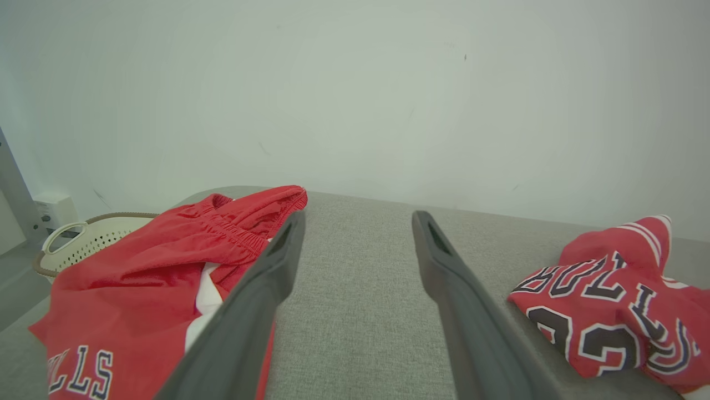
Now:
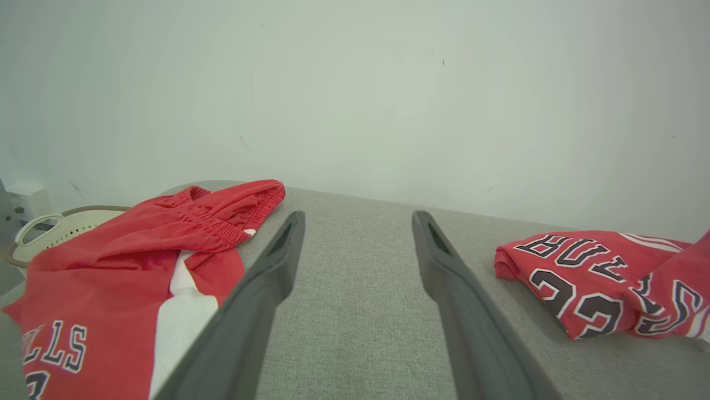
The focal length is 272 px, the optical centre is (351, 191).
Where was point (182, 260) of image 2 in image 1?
[207, 273]
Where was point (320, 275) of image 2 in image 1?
[350, 287]
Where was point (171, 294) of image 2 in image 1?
[197, 312]
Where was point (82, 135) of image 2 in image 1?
[104, 144]
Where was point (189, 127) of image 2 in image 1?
[207, 132]
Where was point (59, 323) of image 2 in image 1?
[84, 348]
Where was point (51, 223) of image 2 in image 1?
[76, 230]
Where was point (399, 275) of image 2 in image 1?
hidden
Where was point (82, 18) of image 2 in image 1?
[100, 27]
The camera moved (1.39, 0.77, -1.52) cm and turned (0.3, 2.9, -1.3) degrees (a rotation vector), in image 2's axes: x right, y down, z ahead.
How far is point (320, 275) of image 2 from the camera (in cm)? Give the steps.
Match in image 1: (350, 287)
Lens distortion: small
Corrected for the turn = (350, 287) rotated by (-0.3, -2.9, 1.3) degrees = (334, 289)
Disparity in x = 334 - 320 = 14 px
Pixels from centre = 334 - 351 = -17 px
Depth = (focal length * move right - pixels from centre * move ahead) / disparity = (272 * 1.39 - (-17) * (-1.52)) / 14 = (378.08 - 25.84) / 14 = 352.24 / 14 = 25.2 cm
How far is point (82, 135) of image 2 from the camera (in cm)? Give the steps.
Match in image 1: (104, 144)
Lens distortion: too large to triangulate
Depth ≈ 59.1 cm
